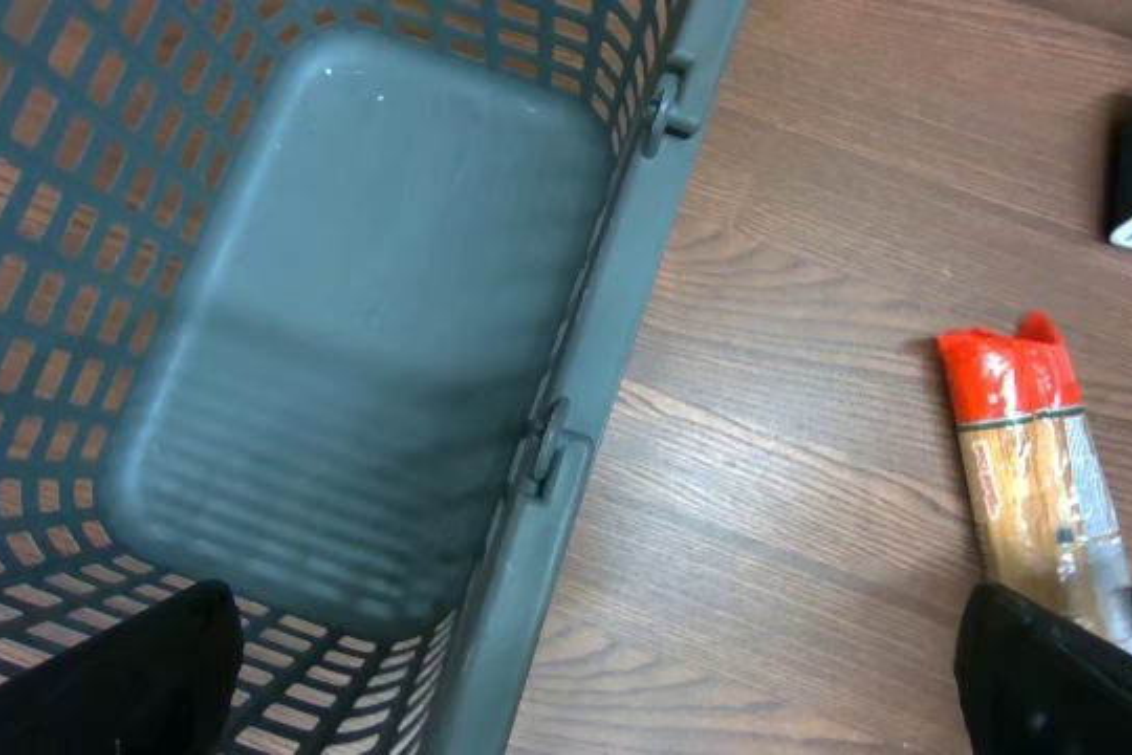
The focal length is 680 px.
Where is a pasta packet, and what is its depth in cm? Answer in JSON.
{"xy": [1042, 512], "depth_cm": 42.7}
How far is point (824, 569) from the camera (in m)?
0.44
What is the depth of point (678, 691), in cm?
42.7
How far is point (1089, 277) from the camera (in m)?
0.48
